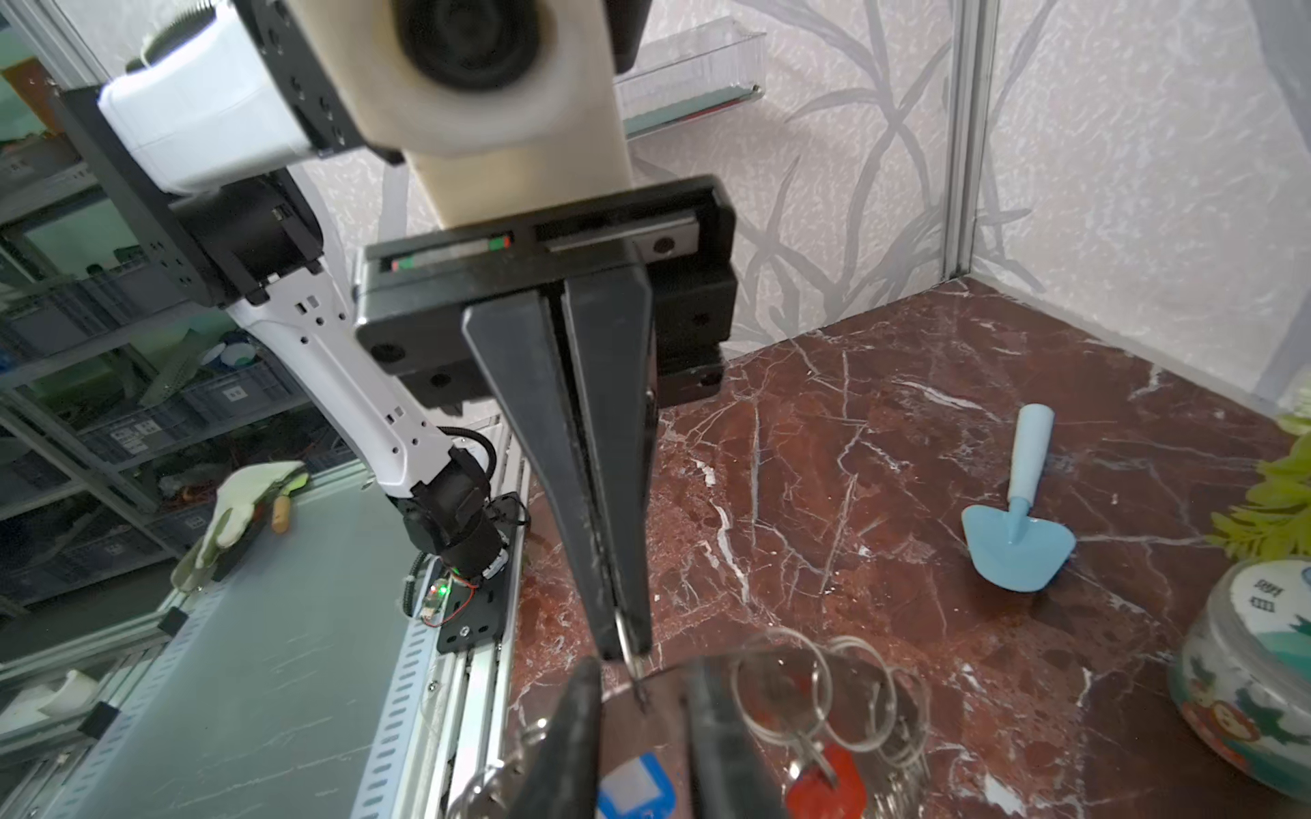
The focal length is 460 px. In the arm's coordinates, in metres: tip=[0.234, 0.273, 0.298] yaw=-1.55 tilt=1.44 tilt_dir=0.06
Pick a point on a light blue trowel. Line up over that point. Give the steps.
Light blue trowel: pixel (1021, 540)
Going straight down, the gripper lands at: (633, 676)
Gap right in the picture ~ 0.254 m
Gap up in the picture ~ 0.207 m
Picture right, in the arm's axes = (cos(yaw), sin(yaw)) = (cos(-1.55), sin(-1.55)) = (0.021, -1.000)
Picture up, in the arm's axes = (-sin(yaw), cos(yaw)) = (1.000, 0.021)
Move = gap right * picture right + gap up * picture up = 0.254 * (0.021, -1.000) + 0.207 * (1.000, 0.021) = (0.212, -0.250) m
Goal = tip + move = (0.234, 0.273) + (0.212, -0.250) = (0.446, 0.023) m
Distance to move = sqrt(0.212**2 + (-0.250)**2) = 0.328 m
Lined up before moving (within 0.02 m)? 0.328 >= 0.02, so no
